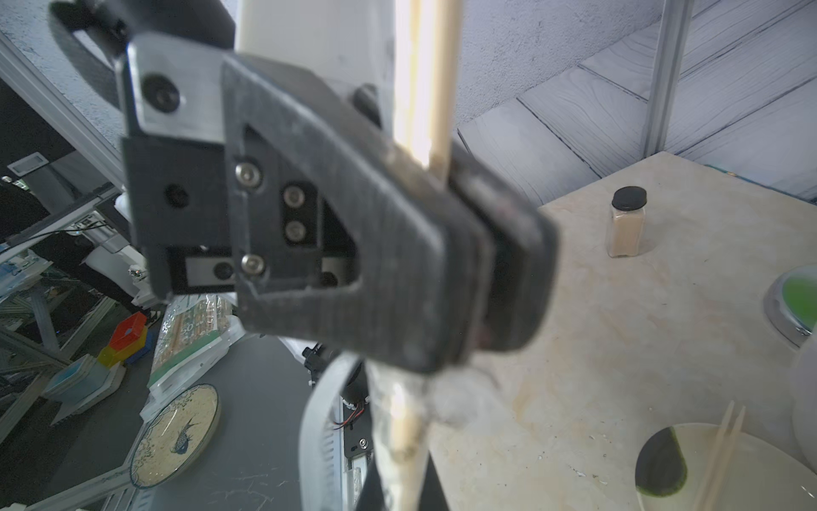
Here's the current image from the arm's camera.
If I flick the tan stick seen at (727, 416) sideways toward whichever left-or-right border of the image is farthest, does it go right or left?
left

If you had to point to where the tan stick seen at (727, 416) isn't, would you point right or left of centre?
left

